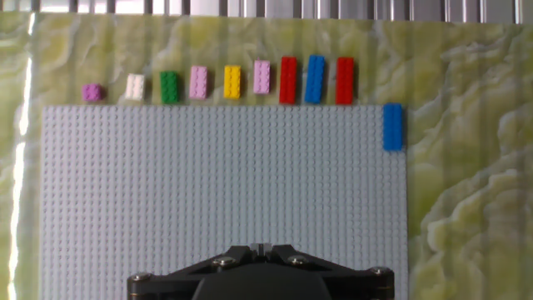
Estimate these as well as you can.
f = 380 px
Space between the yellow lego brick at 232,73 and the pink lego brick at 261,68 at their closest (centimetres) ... 1.3
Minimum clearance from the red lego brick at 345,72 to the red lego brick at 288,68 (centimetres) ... 4.0
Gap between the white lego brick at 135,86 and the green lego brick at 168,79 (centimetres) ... 1.9
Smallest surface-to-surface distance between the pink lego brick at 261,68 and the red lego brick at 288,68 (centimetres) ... 1.2
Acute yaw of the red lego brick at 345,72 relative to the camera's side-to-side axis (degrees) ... 90
